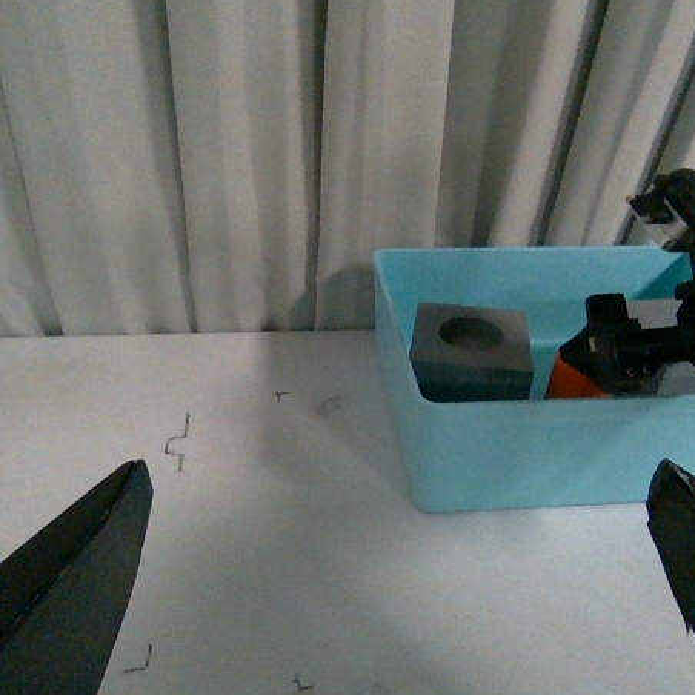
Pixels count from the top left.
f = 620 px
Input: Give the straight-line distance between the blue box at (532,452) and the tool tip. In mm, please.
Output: Roughly 316 millimetres.
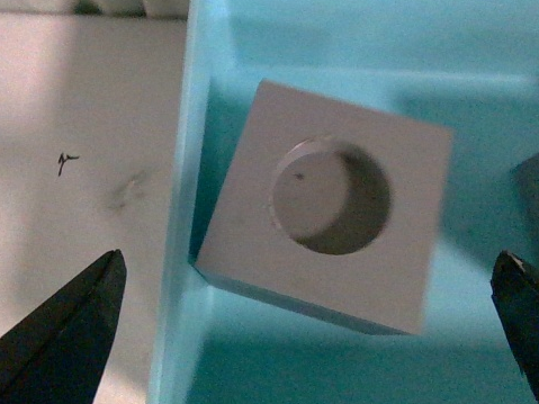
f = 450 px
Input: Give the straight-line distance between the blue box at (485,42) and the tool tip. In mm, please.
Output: Roughly 240 millimetres.
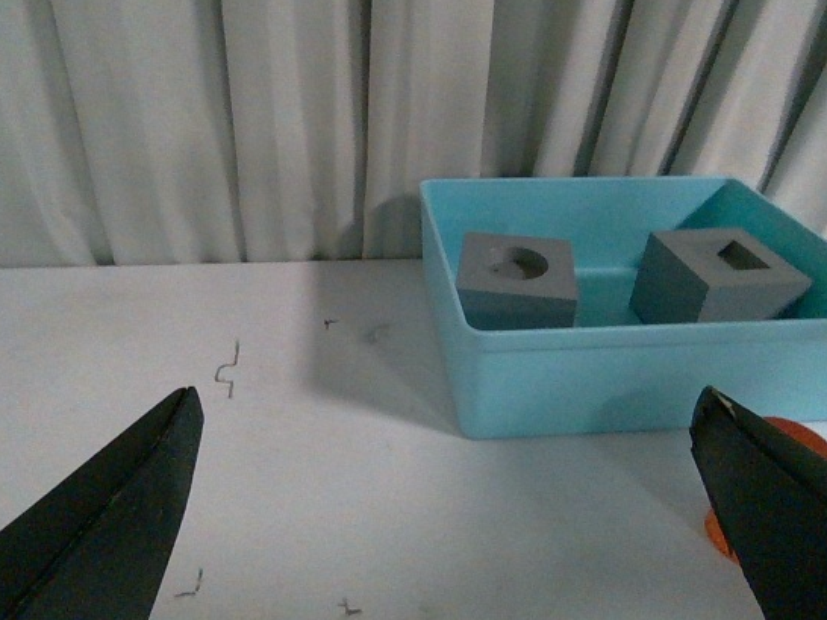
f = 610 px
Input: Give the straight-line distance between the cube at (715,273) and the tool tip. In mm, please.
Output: Roughly 442 millimetres.
